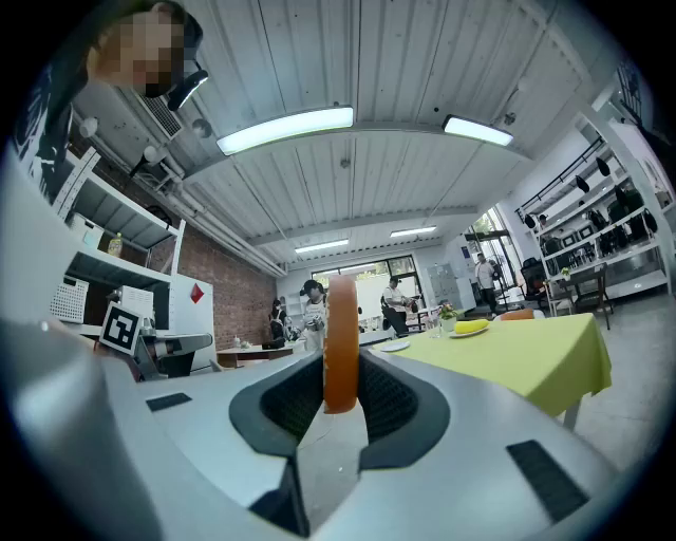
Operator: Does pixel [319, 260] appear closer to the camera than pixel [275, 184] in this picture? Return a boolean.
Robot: False
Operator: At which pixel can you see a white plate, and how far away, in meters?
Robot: [397, 346], 0.74 m
